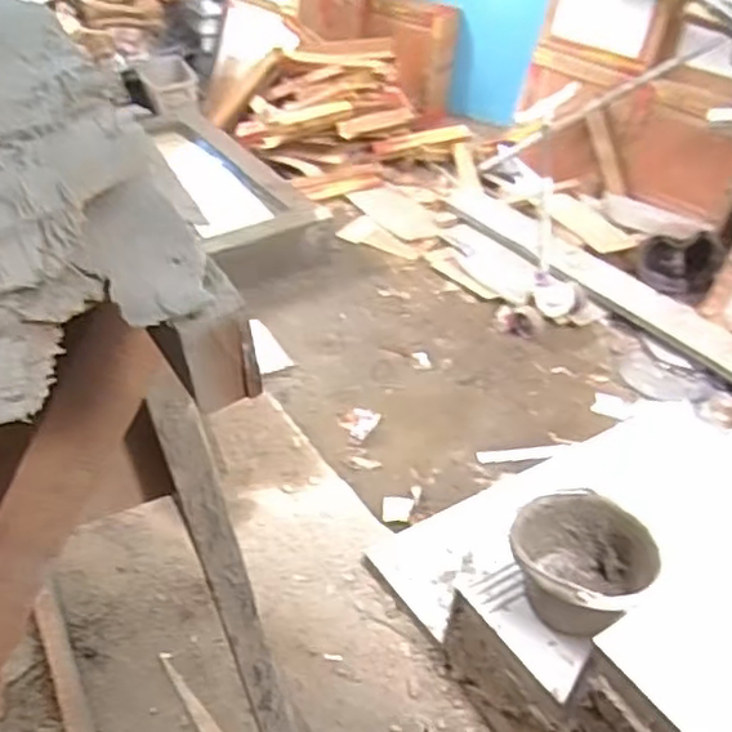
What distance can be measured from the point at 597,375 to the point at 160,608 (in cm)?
169.5

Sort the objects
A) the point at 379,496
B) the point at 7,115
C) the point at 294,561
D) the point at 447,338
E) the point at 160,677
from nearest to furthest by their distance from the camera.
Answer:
the point at 7,115 → the point at 160,677 → the point at 294,561 → the point at 379,496 → the point at 447,338

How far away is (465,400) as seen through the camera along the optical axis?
2572 millimetres

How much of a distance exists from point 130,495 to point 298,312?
226.7 cm

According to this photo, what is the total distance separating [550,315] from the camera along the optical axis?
9.016 feet

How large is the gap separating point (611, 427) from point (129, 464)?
1.886 metres

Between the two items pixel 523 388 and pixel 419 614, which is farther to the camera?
pixel 523 388

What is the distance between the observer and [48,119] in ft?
1.462

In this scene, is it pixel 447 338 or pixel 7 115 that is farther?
pixel 447 338

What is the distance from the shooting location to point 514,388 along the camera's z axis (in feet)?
8.481

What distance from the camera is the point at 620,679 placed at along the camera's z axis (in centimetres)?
108.5

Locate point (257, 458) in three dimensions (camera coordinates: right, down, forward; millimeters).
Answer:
(-283, 243, 2010)

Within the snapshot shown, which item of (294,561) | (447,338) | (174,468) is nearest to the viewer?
(174,468)

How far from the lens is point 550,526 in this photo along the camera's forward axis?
1429mm

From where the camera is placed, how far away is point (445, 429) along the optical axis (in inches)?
96.84

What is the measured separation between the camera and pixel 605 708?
1.122m

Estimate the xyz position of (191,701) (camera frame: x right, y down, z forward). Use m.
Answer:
(-0.341, 0.659, 1.449)

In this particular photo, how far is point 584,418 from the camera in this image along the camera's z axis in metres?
2.404

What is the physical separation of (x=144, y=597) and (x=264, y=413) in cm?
63.6

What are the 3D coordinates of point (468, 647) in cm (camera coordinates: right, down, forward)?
(19.4, 53.2, 143.3)

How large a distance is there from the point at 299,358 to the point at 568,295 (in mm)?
951

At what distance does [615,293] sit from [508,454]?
86.7 centimetres

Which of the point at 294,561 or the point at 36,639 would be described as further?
the point at 294,561
